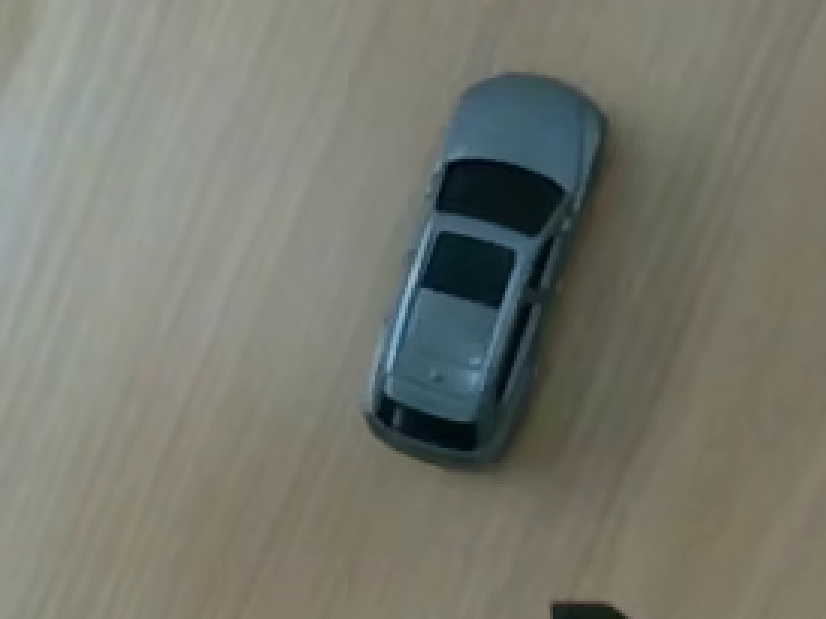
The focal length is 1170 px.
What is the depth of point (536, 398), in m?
0.202
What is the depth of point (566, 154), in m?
0.189
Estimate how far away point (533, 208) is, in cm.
18.7
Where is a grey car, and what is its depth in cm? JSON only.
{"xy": [482, 268], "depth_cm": 18.6}
